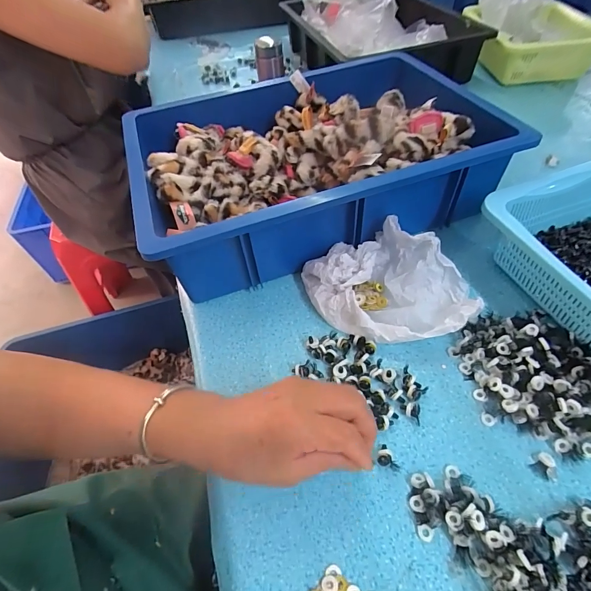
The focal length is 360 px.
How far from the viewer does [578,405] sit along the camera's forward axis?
11.86 inches

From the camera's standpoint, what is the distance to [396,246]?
16.59 inches

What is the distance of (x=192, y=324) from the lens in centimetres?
41.5

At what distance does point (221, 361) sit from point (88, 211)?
0.672 meters

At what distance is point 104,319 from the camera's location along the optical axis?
1007 millimetres

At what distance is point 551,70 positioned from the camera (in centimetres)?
73.8

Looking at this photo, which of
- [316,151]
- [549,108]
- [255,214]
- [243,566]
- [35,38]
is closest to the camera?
[243,566]

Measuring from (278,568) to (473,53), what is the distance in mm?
923

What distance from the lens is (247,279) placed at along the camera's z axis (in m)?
0.430

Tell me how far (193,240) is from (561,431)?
1.185 ft

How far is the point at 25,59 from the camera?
1.903 feet

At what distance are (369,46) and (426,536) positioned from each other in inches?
29.75

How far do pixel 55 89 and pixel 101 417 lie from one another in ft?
2.131

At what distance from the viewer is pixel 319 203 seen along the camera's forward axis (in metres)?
0.361

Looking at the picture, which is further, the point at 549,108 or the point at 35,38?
the point at 549,108

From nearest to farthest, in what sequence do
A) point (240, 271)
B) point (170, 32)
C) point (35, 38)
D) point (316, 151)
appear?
point (240, 271) → point (316, 151) → point (35, 38) → point (170, 32)

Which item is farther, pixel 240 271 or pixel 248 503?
pixel 240 271

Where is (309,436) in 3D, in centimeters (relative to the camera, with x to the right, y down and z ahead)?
(0.9, 9.5, 24.2)

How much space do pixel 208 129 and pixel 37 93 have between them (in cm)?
37.5

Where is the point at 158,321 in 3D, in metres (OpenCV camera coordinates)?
(-0.395, 0.074, 1.035)

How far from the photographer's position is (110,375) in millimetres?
314

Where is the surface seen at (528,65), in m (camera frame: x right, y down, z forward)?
(0.473, -0.467, 0.730)

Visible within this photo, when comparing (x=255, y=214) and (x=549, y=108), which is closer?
(x=255, y=214)
